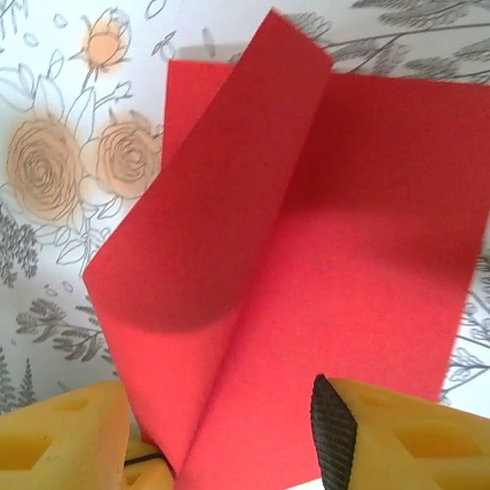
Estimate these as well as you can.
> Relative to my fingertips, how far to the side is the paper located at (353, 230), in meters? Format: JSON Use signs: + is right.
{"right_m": 0.036}
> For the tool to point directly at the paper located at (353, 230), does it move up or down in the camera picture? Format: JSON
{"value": "up"}
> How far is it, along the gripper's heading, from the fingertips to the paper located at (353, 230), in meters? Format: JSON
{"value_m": 0.042}
